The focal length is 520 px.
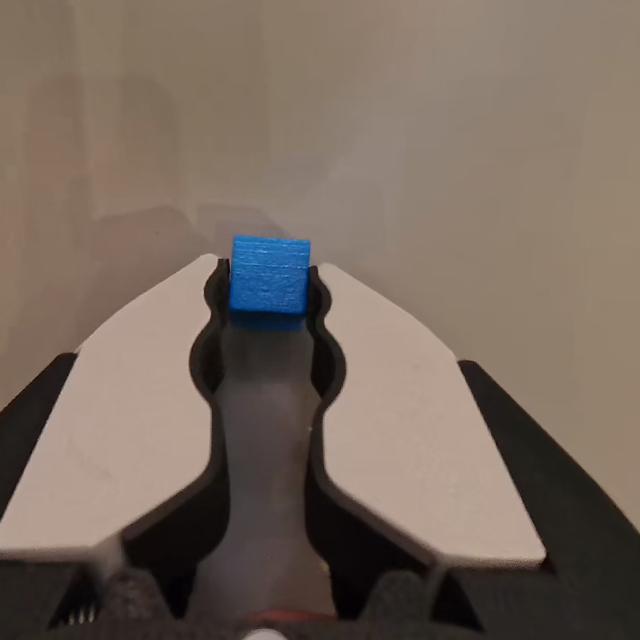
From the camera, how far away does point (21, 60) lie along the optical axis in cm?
16.8

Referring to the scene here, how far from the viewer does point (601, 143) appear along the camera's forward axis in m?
0.180

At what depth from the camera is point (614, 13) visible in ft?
0.635

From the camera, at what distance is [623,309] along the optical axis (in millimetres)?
166

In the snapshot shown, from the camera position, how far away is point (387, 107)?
0.579ft

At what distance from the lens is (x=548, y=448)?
3.28 inches

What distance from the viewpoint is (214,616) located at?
13.5cm

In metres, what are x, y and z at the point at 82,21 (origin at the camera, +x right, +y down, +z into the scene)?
(-0.086, -0.108, 0.174)

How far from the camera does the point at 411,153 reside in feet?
0.567

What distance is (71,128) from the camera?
16.3cm
